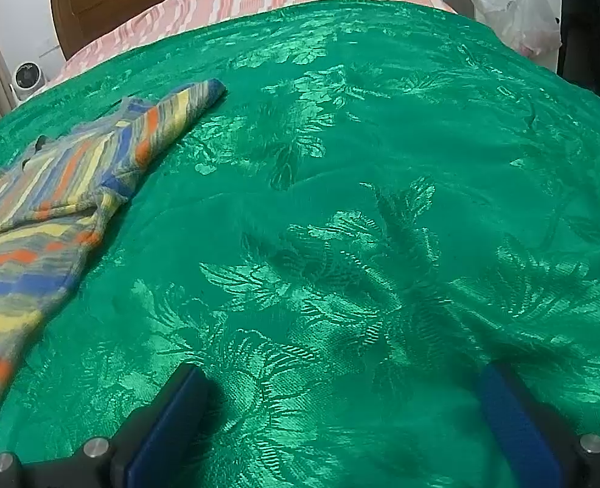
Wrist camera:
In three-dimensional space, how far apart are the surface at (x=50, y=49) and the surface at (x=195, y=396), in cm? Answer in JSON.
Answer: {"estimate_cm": 254.3}
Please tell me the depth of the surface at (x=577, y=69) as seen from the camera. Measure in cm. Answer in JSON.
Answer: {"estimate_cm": 110.8}
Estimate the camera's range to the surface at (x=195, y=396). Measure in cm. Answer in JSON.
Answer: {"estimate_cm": 9.1}
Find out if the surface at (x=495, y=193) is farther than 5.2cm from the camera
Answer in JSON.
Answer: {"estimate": true}
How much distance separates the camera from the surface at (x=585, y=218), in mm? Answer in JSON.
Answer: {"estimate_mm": 106}
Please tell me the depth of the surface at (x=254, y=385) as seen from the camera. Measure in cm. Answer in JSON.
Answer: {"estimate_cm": 9.8}
